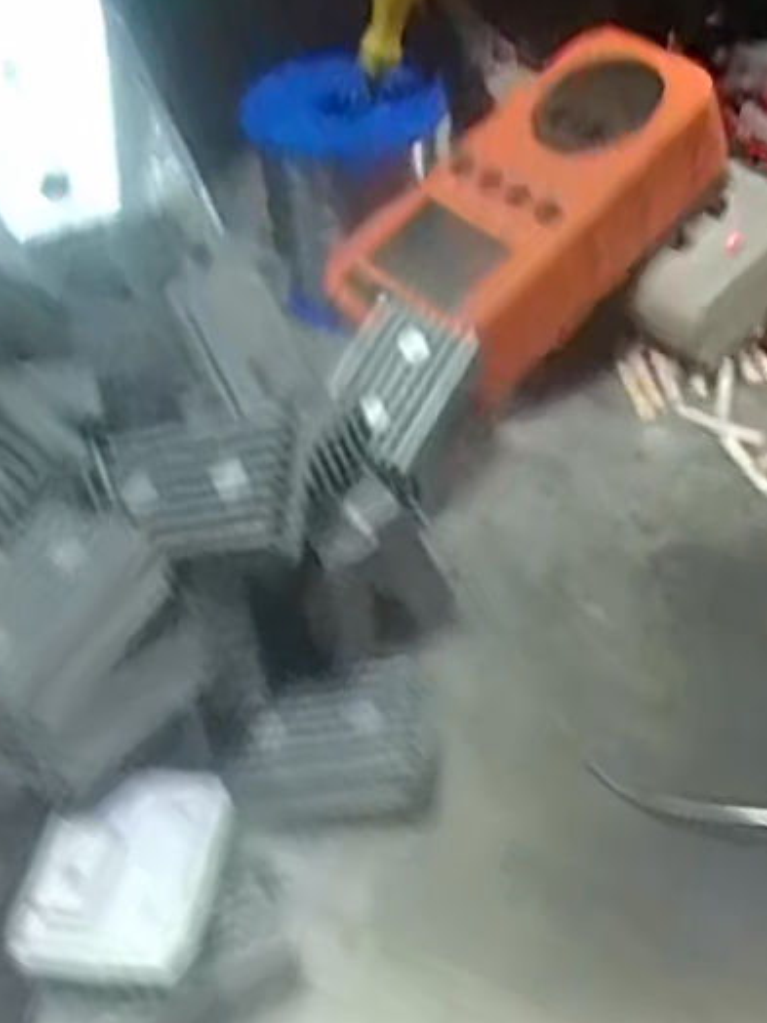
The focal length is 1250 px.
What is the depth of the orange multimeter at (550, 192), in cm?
38.6
